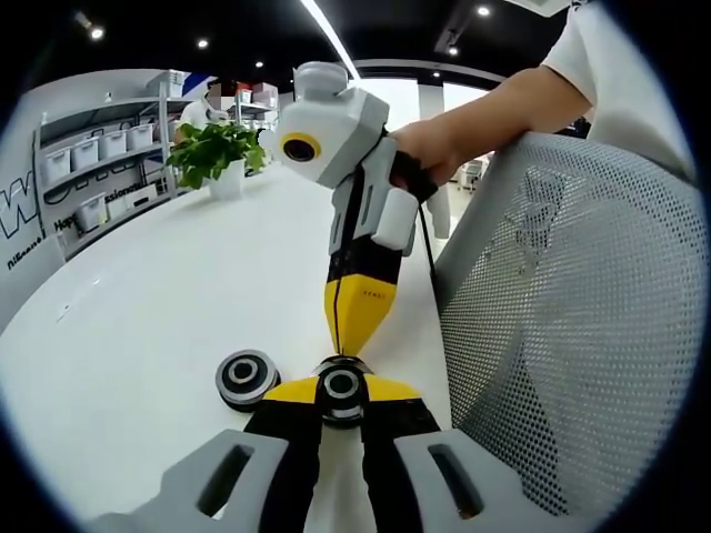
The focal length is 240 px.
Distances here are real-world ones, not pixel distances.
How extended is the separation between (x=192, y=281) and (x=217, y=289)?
0.053 meters

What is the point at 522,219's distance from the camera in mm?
155

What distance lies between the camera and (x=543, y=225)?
0.436ft

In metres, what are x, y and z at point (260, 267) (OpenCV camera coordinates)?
(-0.113, -0.004, 0.281)

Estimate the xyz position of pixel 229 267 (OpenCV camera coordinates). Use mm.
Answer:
(-161, -5, 284)

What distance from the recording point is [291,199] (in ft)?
1.936

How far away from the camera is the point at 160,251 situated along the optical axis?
1.164 ft

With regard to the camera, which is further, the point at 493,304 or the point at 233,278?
the point at 233,278

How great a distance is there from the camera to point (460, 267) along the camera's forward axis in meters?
0.219

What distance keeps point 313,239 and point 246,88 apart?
4.851 m

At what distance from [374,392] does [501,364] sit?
0.325 feet

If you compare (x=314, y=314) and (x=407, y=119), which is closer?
(x=314, y=314)

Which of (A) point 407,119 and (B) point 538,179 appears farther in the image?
(A) point 407,119

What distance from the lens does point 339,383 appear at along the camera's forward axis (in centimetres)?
12.9

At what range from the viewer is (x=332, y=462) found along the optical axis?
0.312ft

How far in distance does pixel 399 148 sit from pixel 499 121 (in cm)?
11.5

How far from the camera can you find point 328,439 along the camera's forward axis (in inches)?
4.26

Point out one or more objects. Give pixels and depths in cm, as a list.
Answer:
- wheel (340, 386): 12.8 cm
